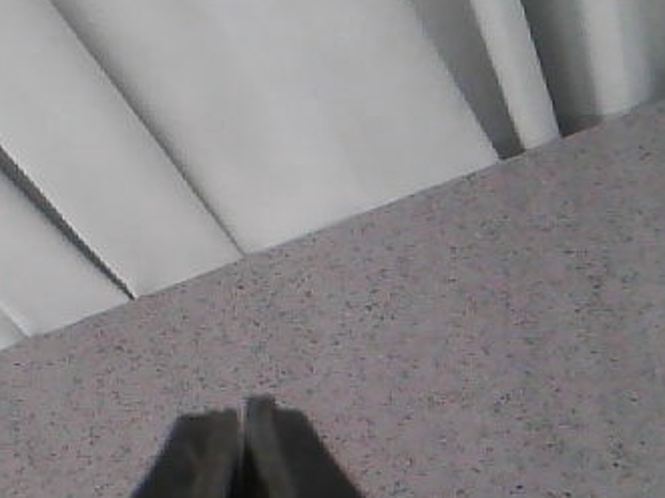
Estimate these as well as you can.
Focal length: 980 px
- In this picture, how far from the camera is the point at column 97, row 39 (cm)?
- Its depth is about 58.5 cm.
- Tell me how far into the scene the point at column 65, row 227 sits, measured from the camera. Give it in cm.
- About 66.1 cm from the camera.
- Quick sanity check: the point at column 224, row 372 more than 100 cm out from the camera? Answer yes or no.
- No
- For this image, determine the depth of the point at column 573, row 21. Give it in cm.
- Close to 65.2 cm.
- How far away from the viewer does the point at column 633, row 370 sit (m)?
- It's 0.552 m away.
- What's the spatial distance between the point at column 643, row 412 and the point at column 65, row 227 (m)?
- My estimate is 0.380 m.
